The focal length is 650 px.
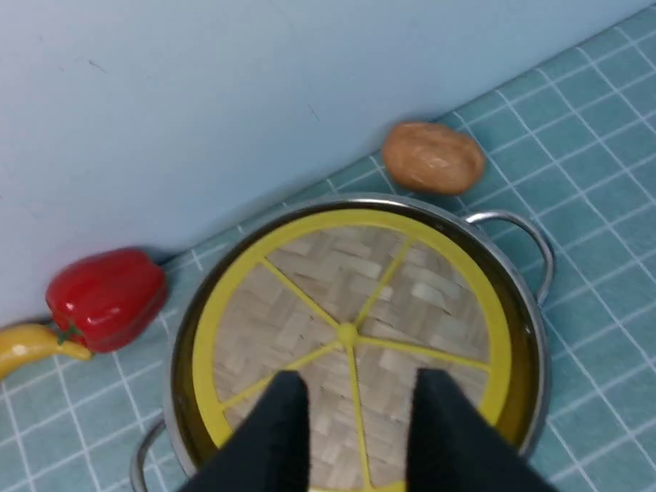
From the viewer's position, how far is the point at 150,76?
15.32 inches

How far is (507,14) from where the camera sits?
0.526 metres

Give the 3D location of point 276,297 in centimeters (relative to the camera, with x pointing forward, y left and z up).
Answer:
(44.3, 3.5, -3.5)

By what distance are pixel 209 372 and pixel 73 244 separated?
14.8 cm

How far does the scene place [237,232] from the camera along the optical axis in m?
0.581

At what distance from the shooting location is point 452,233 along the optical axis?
18.04 inches

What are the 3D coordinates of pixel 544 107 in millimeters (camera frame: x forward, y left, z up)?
(596, -199, 127)

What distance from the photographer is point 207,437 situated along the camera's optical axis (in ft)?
0.292

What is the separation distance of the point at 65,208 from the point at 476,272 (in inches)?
11.13

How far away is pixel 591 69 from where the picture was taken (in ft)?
1.989

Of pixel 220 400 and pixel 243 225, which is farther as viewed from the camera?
pixel 243 225

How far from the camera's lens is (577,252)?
0.535 m

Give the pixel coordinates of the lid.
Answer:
[349, 328]

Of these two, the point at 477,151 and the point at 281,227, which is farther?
the point at 477,151

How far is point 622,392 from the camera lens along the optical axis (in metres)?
0.484

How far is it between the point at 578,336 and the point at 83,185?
1.252 ft

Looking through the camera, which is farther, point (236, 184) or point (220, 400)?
point (236, 184)
